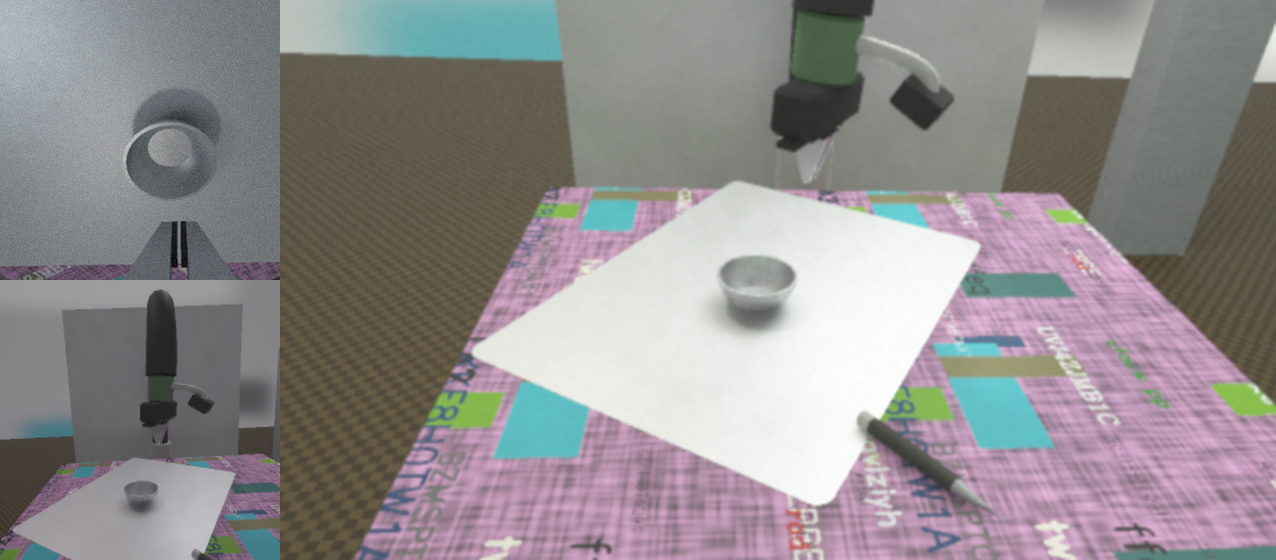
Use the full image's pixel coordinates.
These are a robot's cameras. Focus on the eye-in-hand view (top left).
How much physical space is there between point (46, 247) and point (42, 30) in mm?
256

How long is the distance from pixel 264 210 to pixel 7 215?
0.967 feet

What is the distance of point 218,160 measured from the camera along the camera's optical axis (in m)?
0.26

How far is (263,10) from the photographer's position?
19.1 centimetres

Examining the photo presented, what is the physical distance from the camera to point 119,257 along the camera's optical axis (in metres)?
0.35

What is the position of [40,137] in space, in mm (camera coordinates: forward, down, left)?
(265, -3, 92)

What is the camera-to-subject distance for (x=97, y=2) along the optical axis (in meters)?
0.20

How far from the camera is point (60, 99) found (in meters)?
0.24

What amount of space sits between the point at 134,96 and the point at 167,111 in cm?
3.3

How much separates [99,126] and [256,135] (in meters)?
0.15

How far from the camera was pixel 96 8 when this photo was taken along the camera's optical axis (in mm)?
204

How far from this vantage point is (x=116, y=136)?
0.846 feet

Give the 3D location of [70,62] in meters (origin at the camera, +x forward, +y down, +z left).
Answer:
(0.227, -0.064, 0.056)

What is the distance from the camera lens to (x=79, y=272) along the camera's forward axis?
0.37m

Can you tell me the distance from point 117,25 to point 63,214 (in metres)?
0.21

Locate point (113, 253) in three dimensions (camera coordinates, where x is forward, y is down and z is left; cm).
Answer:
(34.4, 14.6, 3.2)

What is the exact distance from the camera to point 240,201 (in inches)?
11.30
